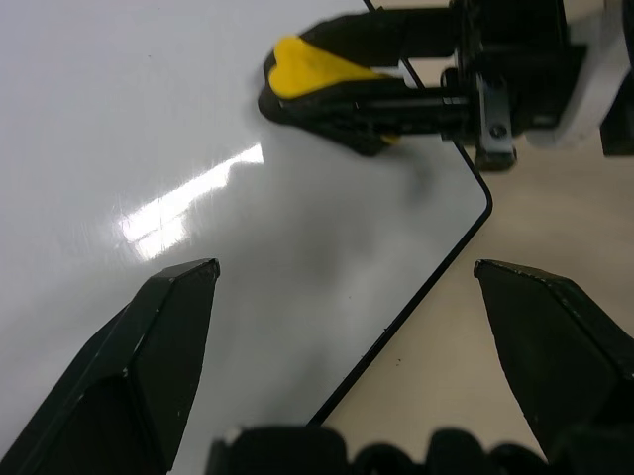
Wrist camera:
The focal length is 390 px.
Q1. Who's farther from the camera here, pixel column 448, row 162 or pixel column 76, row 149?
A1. pixel column 448, row 162

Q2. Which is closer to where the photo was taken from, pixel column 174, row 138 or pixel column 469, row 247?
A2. pixel column 174, row 138

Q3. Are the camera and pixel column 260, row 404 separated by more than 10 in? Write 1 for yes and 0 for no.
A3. 0

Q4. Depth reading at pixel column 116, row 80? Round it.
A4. about 6 in

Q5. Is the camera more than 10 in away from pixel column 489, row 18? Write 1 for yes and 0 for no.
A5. 0

